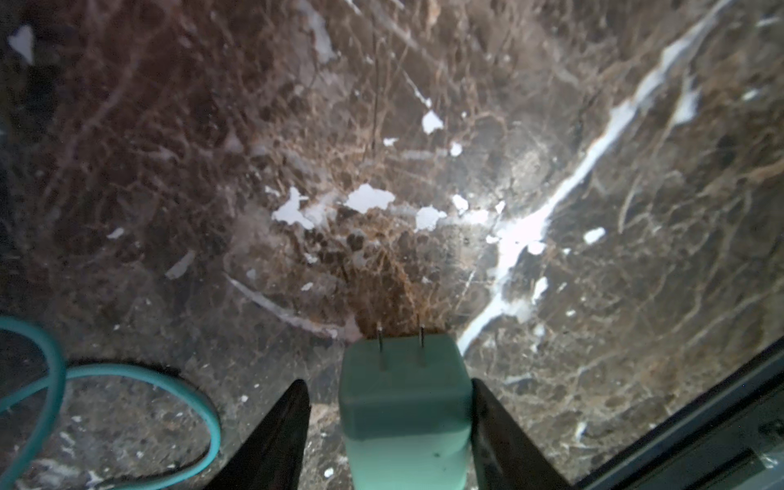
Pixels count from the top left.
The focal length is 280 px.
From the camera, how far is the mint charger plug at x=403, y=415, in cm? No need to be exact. 8
